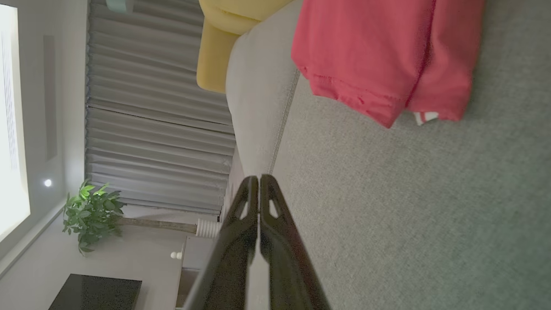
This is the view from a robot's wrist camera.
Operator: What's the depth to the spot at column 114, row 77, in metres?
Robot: roughly 3.4 m
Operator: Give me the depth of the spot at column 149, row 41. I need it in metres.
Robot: roughly 3.3 m
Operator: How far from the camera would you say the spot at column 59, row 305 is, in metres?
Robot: roughly 2.2 m
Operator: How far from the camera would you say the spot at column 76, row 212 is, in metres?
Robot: roughly 3.0 m
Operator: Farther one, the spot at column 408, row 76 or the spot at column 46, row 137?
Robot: the spot at column 46, row 137
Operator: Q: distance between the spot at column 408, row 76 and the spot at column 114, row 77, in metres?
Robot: roughly 4.0 m
